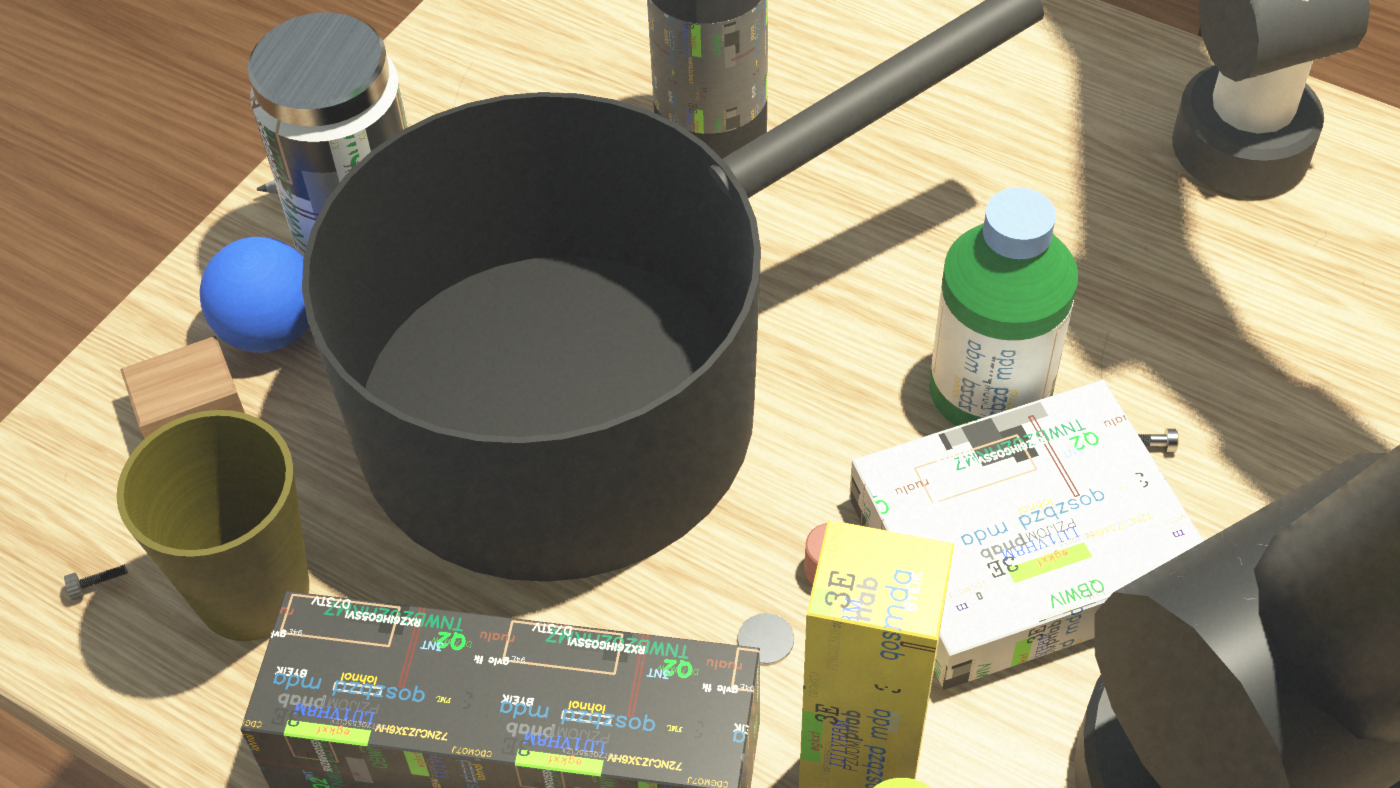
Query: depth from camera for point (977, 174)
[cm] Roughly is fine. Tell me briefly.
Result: Looking through the camera, point (977, 174) is about 98 centimetres away.
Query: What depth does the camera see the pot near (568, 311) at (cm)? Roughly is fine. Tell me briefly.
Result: The pot near (568, 311) has a depth from the camera of 92 centimetres.
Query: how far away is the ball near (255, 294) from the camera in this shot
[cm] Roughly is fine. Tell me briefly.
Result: In this image, the depth of the ball near (255, 294) is roughly 88 centimetres.
